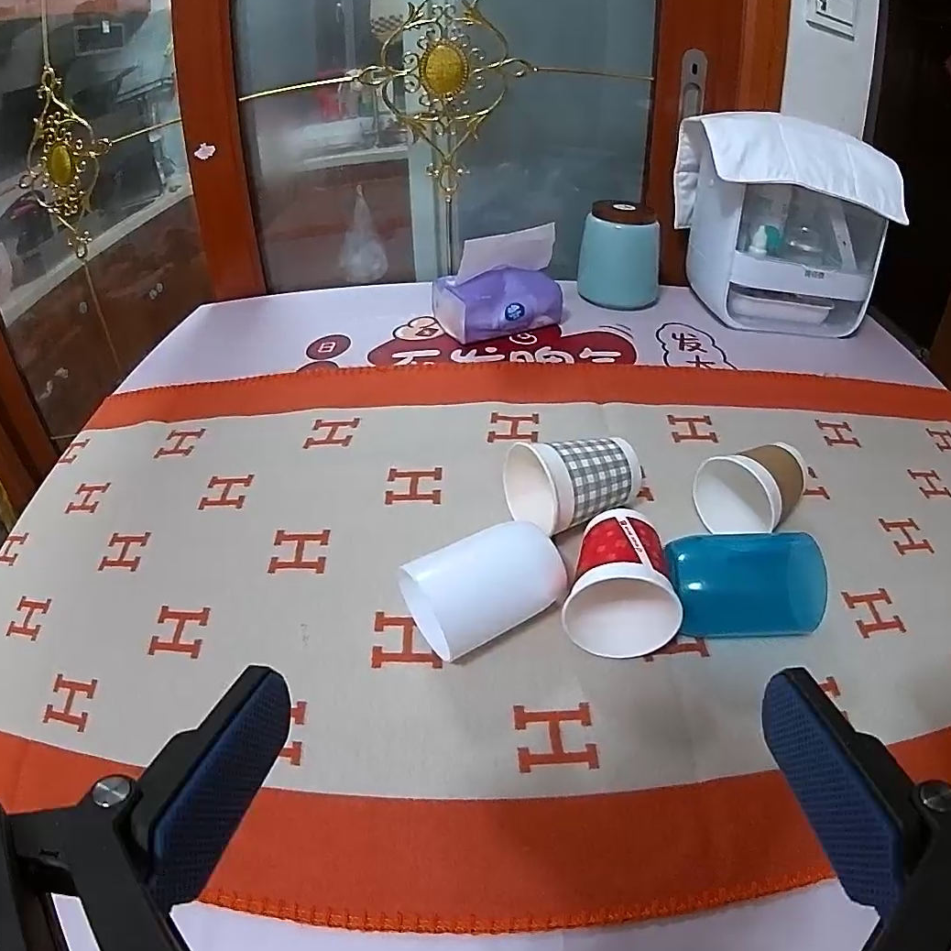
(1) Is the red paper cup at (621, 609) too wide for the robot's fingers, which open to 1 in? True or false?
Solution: true
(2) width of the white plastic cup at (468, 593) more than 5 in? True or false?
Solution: false
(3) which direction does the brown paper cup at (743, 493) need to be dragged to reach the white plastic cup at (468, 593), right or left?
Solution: left
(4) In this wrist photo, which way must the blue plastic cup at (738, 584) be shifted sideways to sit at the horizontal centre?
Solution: left
